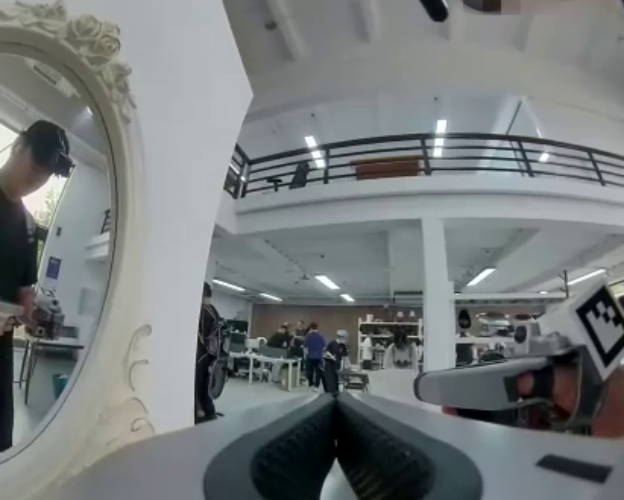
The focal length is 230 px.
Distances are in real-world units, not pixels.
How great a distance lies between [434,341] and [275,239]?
91.47 inches

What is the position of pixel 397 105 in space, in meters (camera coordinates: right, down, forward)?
(1.413, -2.578, 3.614)

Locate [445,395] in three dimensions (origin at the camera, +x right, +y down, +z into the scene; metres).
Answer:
(0.106, 0.115, 0.140)

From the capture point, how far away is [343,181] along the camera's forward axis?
2.876 m

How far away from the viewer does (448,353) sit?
1.649m

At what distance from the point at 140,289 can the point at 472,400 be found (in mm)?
497

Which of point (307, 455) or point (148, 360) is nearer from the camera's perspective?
point (307, 455)

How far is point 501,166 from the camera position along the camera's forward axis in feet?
7.833

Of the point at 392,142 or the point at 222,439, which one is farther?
the point at 392,142

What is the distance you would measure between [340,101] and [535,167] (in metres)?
3.168

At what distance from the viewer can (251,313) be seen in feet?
17.075

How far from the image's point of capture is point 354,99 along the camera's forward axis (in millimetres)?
3662

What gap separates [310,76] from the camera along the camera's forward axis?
3.420 metres

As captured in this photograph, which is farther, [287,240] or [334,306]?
[334,306]

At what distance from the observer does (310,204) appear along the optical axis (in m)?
2.709

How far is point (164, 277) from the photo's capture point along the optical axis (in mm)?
431

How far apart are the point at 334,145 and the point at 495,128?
10.632 feet

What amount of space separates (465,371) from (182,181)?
60.6cm

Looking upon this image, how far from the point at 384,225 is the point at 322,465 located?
2.574 m

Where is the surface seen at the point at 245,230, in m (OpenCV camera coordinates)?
(-0.856, -0.263, 2.940)

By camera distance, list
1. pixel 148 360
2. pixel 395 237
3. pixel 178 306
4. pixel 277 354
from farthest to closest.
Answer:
pixel 277 354 → pixel 395 237 → pixel 178 306 → pixel 148 360

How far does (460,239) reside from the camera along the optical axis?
2.759 metres

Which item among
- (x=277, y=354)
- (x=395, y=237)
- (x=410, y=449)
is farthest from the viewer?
(x=277, y=354)
